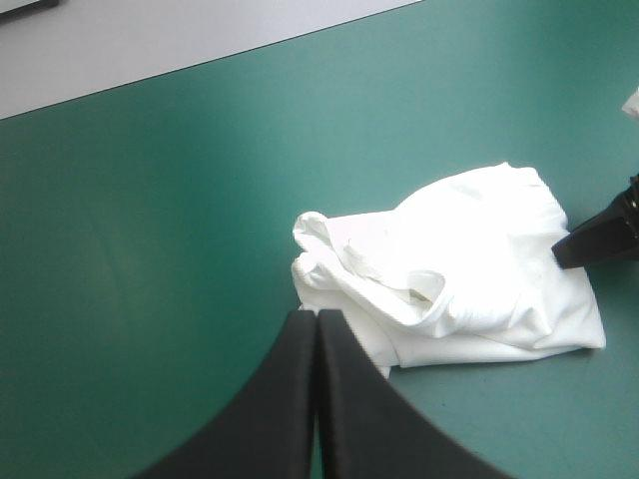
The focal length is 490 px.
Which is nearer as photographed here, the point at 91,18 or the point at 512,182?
the point at 512,182

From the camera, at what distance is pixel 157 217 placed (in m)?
0.530

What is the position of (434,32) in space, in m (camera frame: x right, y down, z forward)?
(0.146, -0.224, 0.609)

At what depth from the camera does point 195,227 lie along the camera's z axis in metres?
0.520

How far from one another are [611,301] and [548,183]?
0.127 metres

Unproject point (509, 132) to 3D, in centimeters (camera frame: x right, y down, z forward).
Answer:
(20.8, -8.9, 53.2)

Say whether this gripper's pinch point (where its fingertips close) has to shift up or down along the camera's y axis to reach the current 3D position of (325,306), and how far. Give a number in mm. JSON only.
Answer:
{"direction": "down", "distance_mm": 52}

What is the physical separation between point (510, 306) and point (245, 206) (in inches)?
10.91

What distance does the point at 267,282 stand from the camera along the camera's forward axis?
48.3cm

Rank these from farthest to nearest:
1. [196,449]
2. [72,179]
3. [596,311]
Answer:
[72,179] > [596,311] > [196,449]

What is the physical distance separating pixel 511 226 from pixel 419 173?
0.106 metres

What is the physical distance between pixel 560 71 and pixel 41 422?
637mm

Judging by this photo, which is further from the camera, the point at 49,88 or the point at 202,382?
the point at 49,88

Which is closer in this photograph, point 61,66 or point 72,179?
point 72,179

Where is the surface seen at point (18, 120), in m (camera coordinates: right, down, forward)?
(-0.365, -0.117, 0.614)

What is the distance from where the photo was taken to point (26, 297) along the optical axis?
50.2 centimetres

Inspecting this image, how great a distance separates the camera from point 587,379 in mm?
414

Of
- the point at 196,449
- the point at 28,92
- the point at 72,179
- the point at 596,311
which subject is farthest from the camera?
the point at 28,92

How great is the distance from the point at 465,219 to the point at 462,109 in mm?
144

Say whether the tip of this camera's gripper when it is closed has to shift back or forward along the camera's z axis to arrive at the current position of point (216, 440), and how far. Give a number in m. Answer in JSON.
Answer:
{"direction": "back", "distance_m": 0.053}

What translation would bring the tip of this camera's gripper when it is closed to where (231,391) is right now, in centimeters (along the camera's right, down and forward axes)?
(-7.7, 12.6, 32.1)

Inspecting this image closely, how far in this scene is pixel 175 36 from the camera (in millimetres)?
1872

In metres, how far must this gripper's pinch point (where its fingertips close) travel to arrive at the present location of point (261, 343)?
0.352

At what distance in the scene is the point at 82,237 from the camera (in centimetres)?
52.8

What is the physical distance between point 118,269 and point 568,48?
1.824ft

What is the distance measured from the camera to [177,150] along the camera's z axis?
0.568 meters

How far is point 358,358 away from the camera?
9.2 centimetres
